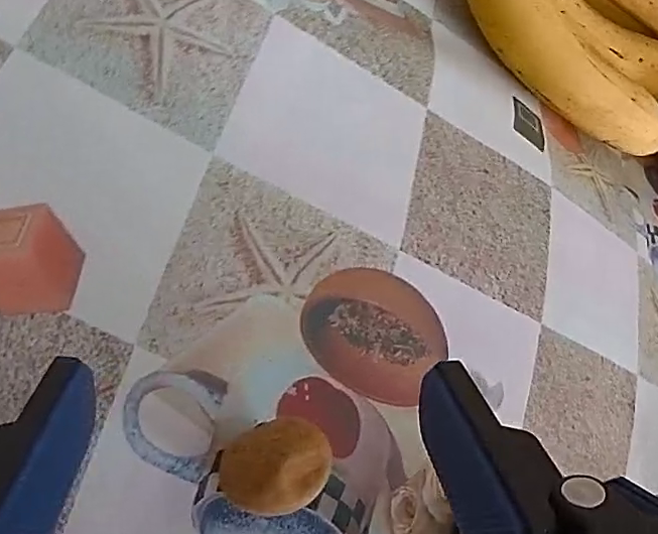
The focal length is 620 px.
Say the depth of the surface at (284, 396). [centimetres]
The surface at (284, 396) sits about 16.7 cm away.
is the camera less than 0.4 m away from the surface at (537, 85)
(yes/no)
Yes
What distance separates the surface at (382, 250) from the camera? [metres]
Close to 0.198 m.
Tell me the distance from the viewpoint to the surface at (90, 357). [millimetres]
Somewhere near 143 mm.
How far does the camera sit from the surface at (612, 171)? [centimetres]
Its depth is about 29.6 cm.
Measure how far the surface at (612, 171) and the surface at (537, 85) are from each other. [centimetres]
~6.9 cm
